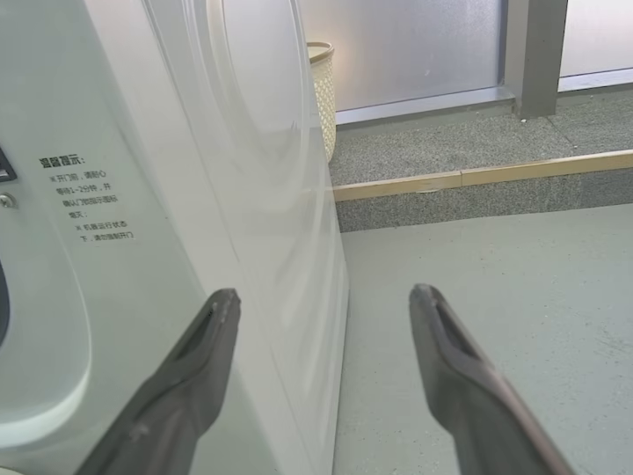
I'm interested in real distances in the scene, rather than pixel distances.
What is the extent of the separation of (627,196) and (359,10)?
29.40 inches

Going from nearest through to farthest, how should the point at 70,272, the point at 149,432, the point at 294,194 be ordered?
1. the point at 149,432
2. the point at 70,272
3. the point at 294,194

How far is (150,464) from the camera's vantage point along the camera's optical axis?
2.59 inches

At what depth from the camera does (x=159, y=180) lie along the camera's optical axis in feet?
0.683

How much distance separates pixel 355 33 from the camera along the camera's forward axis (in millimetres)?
1096

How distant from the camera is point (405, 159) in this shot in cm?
99.0

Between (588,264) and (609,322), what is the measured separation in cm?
14.9

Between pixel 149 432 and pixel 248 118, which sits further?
pixel 248 118

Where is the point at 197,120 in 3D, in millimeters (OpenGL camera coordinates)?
(-68, 67, -250)

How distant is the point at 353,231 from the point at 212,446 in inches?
27.67

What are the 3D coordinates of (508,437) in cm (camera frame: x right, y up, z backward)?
(3.1, -3.2, -6.9)

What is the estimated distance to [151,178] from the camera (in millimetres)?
205

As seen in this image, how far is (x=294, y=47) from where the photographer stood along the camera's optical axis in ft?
1.666

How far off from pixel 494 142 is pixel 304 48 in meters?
0.586

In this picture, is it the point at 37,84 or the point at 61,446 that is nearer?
the point at 37,84

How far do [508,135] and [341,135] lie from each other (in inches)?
16.62

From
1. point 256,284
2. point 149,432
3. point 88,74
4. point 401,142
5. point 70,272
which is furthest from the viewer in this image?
point 401,142

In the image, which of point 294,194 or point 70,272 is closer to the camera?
point 70,272

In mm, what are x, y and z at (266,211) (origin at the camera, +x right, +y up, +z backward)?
(-41, 22, -363)

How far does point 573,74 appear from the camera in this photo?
107.7cm

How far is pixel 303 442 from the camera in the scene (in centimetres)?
41.5

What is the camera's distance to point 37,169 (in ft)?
0.676

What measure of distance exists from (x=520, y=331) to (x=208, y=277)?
592mm
